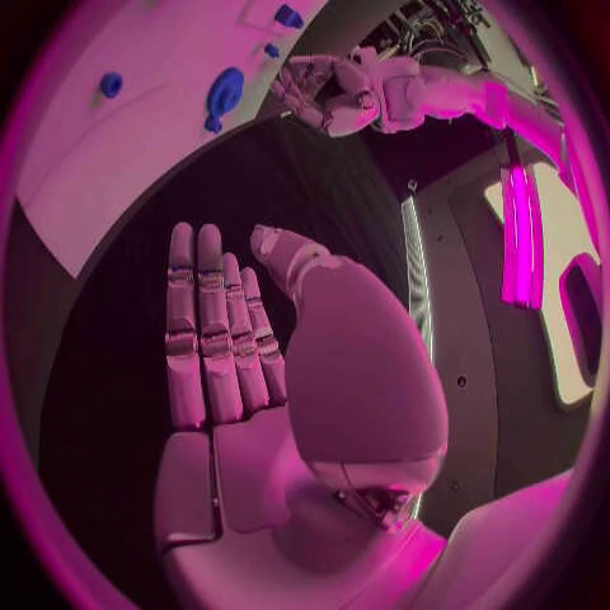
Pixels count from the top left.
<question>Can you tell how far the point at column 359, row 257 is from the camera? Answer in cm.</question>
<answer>I'd say 116.7 centimeters.</answer>
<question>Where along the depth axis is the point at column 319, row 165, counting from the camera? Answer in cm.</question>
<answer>Depth: 102.5 centimeters.</answer>
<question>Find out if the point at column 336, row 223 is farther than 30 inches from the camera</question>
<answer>yes</answer>
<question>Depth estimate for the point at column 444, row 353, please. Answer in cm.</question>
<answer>I'd say 135.0 centimeters.</answer>
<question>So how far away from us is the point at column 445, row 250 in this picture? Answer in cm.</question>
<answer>About 163.0 centimeters.</answer>
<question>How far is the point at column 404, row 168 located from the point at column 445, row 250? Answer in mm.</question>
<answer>Around 1320 millimeters, point to point.</answer>
